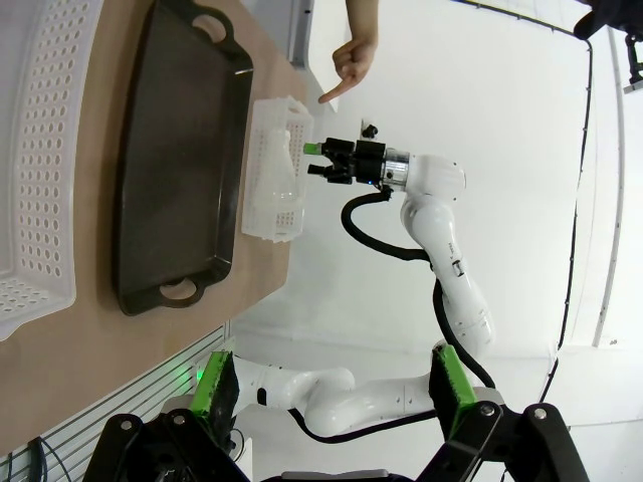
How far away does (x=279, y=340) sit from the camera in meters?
1.731

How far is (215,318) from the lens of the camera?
25.03 inches

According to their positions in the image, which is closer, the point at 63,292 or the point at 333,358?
the point at 63,292

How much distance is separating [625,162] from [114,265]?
2113mm

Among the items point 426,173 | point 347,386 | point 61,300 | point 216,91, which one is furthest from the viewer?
point 347,386

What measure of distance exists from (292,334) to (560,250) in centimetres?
137.5

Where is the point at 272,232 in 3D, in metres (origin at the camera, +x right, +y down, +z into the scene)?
(-0.091, -0.026, 0.687)

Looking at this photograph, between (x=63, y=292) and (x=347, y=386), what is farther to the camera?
(x=347, y=386)

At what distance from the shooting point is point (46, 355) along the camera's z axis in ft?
0.866

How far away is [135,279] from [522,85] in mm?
1757

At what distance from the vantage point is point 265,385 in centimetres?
91.4

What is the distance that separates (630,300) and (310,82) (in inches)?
76.45

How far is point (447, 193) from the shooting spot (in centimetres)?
69.8

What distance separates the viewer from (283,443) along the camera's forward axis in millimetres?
1691

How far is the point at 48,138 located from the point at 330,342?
1618 mm

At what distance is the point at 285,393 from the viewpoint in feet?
3.003

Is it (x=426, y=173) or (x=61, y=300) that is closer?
(x=61, y=300)

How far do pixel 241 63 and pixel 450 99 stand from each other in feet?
3.987

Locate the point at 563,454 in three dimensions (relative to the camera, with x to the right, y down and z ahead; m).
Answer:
(0.062, 0.053, 0.067)

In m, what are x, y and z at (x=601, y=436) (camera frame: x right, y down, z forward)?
(1.740, 1.181, 1.534)

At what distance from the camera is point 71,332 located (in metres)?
0.300

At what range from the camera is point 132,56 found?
33.2 centimetres

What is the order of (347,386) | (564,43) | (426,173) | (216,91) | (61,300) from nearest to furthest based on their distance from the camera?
1. (61,300)
2. (216,91)
3. (426,173)
4. (347,386)
5. (564,43)
